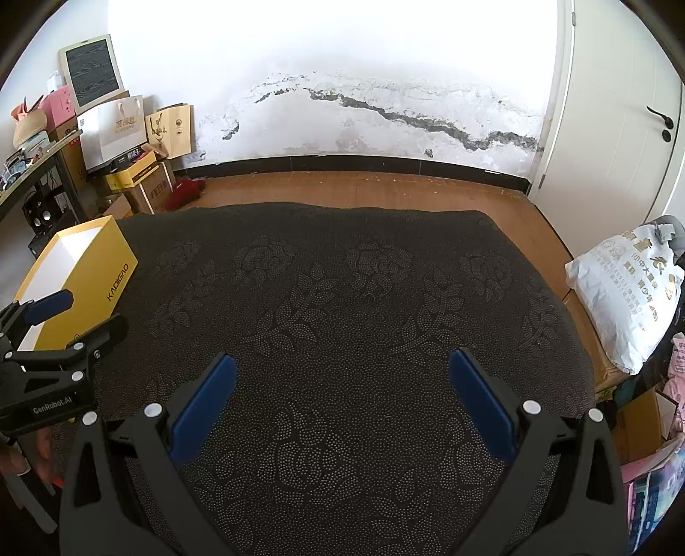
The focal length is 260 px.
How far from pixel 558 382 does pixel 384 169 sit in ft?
4.935

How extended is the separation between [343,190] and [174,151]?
1097 mm

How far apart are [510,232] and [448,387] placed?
124.4 cm

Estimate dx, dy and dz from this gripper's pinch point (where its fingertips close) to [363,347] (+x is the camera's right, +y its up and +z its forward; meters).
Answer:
(0.019, -0.034, 0.144)

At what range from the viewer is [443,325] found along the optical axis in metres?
0.289

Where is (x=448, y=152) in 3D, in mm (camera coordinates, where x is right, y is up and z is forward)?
(634, 781, 1372)

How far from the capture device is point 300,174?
150.6cm

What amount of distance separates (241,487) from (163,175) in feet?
5.516

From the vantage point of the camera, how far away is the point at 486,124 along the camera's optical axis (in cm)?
119.3

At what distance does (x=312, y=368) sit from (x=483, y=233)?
35.8 cm

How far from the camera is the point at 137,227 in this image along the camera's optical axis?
447 millimetres

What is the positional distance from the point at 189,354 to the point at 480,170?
175.0cm

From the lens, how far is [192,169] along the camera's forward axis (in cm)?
150.1

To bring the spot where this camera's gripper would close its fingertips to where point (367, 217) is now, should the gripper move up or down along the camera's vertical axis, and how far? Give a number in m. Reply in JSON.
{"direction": "up", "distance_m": 0.141}

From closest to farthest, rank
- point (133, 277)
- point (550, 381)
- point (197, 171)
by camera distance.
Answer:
1. point (550, 381)
2. point (133, 277)
3. point (197, 171)

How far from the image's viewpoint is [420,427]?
21.3cm

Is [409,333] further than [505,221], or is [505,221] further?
[505,221]

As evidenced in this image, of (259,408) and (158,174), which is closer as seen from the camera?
(259,408)

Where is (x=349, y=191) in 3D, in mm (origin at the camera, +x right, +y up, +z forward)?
(31, 477, 1355)

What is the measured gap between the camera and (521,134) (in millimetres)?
1180

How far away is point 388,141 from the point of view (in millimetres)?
1372

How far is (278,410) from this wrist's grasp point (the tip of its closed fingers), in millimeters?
146

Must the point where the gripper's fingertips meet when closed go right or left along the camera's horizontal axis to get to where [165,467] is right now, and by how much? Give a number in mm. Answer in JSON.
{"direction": "left", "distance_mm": 45}

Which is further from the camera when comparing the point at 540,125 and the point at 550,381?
the point at 540,125

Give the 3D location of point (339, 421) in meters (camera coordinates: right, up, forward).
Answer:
(-0.005, -0.132, 0.220)

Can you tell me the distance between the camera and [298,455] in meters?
0.197

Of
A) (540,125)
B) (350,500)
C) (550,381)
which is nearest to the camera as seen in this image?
(350,500)
